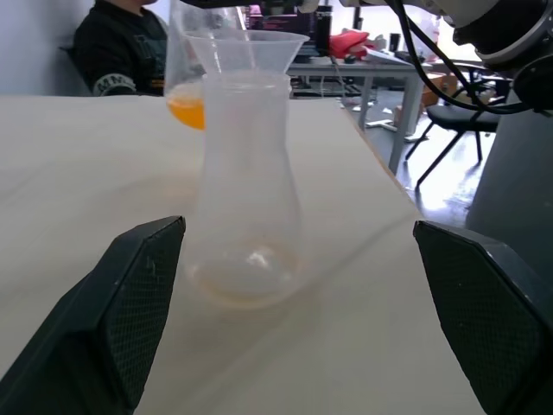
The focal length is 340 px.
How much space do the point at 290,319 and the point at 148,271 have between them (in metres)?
0.144

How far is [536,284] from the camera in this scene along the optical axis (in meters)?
0.063

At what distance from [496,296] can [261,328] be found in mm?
147

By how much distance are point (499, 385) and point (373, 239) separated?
21.8cm

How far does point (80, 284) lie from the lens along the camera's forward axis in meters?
0.064

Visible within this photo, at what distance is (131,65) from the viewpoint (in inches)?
38.79

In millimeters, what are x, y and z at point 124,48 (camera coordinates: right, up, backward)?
(-433, 456, -965)

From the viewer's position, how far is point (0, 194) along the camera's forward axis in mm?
325

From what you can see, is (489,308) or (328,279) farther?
(328,279)

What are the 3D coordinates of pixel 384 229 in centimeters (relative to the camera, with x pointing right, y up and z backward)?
(9.4, -1.8, -29.4)

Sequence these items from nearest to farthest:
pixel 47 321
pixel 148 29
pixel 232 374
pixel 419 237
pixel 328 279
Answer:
1. pixel 47 321
2. pixel 419 237
3. pixel 232 374
4. pixel 328 279
5. pixel 148 29

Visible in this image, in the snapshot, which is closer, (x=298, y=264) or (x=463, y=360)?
(x=463, y=360)

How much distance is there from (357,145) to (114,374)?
0.458m

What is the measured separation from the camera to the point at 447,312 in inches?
3.30

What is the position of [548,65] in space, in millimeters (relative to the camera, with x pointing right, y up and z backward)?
(223, 117, -276)

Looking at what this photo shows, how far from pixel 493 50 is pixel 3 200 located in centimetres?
46.3

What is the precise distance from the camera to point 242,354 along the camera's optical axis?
0.176 metres

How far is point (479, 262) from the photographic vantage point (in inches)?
2.81

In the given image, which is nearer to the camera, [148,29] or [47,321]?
[47,321]

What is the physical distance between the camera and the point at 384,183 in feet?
1.244

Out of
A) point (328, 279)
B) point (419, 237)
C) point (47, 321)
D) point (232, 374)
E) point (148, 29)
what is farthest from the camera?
point (148, 29)

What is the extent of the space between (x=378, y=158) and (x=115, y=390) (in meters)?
0.424

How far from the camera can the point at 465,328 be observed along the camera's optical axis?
7.6 cm
